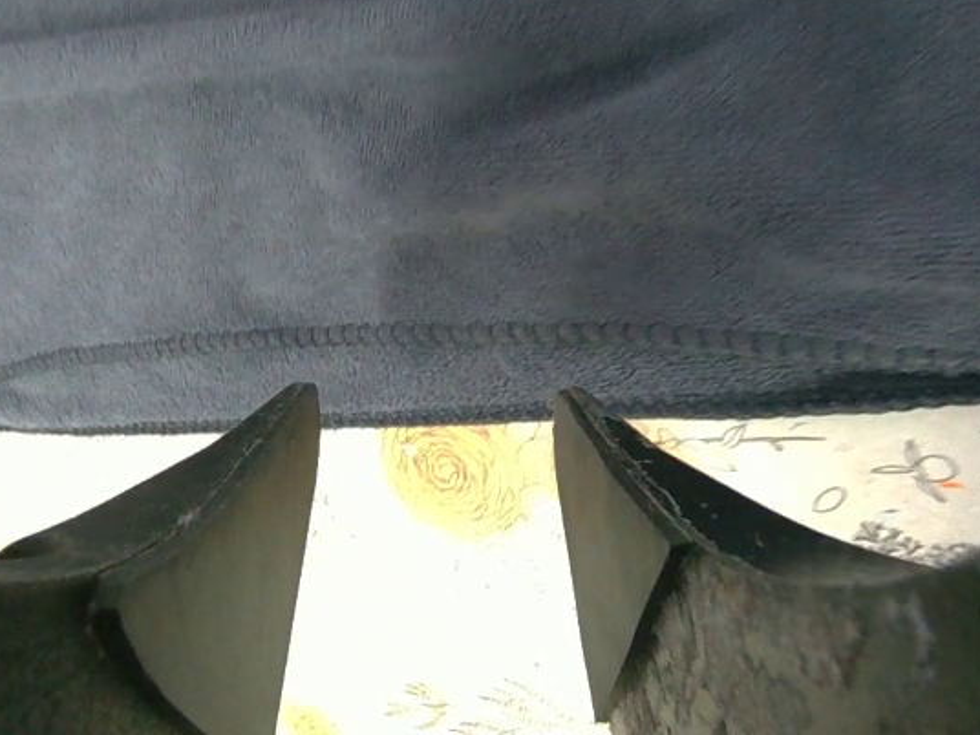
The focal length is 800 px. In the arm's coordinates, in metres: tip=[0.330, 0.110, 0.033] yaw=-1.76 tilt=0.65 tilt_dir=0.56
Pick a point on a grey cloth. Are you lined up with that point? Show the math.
Grey cloth: at (450, 136)
Spot straight below the gripper: (502, 330)
Gap right in the image ≈ -0.012 m
Gap up in the image ≈ 0.042 m
Image right, in the arm's axes = (cos(yaw), sin(yaw)) = (cos(-1.76), sin(-1.76)) = (-0.188, -0.982)
Image up, in the arm's axes = (-sin(yaw), cos(yaw)) = (0.982, -0.188)
Move = gap right * image right + gap up * image up = -0.012 * (-0.188, -0.982) + 0.042 * (0.982, -0.188) = (0.044, 0.004) m
New position = tip + move = (0.330, 0.110) + (0.044, 0.004) = (0.374, 0.114) m
Distance to move = sqrt(0.044^2 + 0.004^2) = 0.044 m
Lined up (within 0.02 m)? 0.044 >= 0.02, so no
